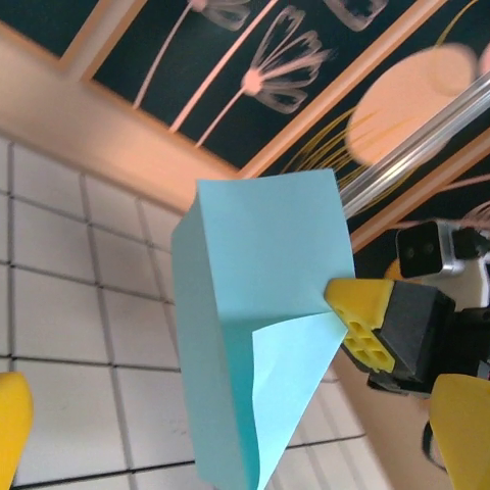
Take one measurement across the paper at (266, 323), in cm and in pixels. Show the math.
True span ≈ 17.3 cm
Edge pixels: (256, 179), (277, 462)
Apparent span = √((277 − 256)² + (462 − 179)²) = 284 px
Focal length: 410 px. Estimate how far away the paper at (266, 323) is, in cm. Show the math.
Distance = focal length × true span / apparent span = 410 × 17.3 / 284 = 25.0 cm
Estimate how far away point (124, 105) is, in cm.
56.5
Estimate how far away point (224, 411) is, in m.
0.242
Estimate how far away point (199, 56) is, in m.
0.551
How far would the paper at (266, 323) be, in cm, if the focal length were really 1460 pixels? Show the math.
Distance = focal length × true span / apparent span = 1460 × 17.3 / 284 = 88.9 cm
